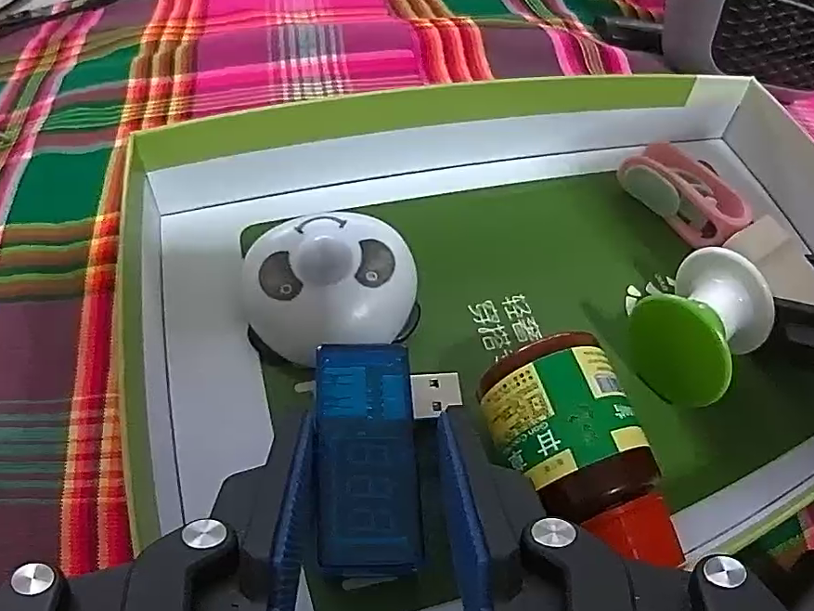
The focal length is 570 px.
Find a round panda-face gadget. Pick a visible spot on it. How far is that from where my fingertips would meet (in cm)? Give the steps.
Where the fingertips would meet: at (369, 426), depth ≈ 13.1 cm
Round panda-face gadget: at (323, 279), depth ≈ 13.7 cm
Ahead = object depth − fingertip depth = 13.7 − 13.1 = 0.6 cm
Right of the fingertips ≈ -1.1 cm
Down from the fingertips ≈ -3.4 cm
Straight-line distance = √(ahead² + right² + down²) = √(0.6² + (-1.1)² + (-3.4)²) = 3.6 cm
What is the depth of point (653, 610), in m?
0.06
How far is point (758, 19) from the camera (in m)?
0.20
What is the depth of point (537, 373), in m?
0.11
